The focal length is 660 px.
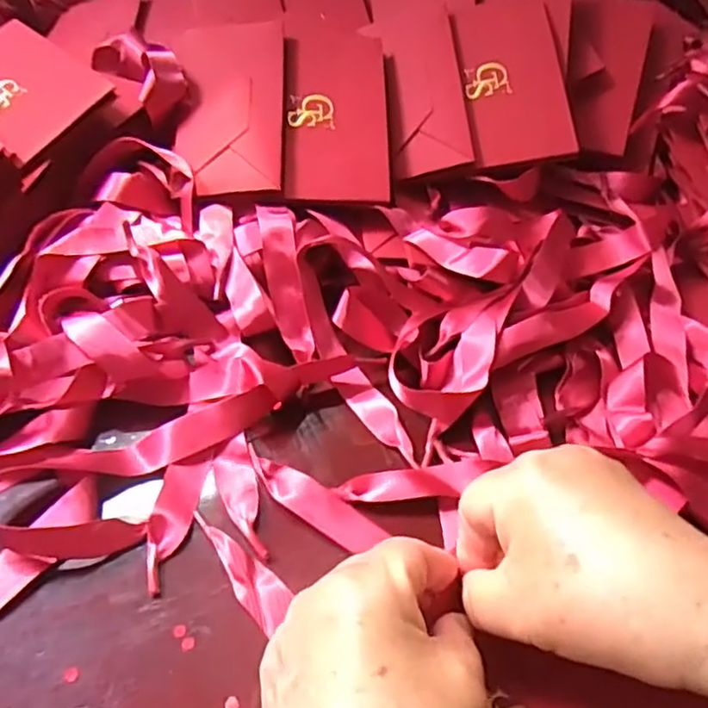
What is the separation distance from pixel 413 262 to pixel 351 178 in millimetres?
72

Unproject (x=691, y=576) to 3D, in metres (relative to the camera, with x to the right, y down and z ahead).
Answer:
(0.106, 0.070, 0.208)

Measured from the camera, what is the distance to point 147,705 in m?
0.266

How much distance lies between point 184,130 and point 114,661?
1.059 feet

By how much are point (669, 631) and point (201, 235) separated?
1.040ft

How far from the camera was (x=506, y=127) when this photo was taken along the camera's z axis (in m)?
0.468

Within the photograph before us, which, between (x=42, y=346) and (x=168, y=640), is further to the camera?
(x=42, y=346)

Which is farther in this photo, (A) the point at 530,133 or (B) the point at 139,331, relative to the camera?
(A) the point at 530,133

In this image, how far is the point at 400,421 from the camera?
0.368 metres

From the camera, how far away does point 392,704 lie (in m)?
0.203

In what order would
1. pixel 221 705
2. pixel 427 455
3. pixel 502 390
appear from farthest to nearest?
pixel 502 390 → pixel 427 455 → pixel 221 705

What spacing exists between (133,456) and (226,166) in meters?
0.196

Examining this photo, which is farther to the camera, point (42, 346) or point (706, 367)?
point (706, 367)

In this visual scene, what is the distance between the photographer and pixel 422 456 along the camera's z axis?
0.354 m

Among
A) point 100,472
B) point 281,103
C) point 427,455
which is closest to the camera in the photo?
point 100,472

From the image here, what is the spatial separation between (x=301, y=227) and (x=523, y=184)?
164 mm

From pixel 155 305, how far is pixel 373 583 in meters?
0.225

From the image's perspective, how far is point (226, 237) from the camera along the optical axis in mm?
405

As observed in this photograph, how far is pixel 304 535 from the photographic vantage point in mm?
317

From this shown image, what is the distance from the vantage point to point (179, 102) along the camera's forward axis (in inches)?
17.44

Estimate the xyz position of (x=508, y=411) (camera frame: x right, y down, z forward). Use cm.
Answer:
(8.8, 3.3, 37.8)

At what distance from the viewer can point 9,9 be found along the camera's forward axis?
64.1 cm

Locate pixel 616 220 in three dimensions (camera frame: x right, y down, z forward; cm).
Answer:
(18.2, -9.2, 46.0)
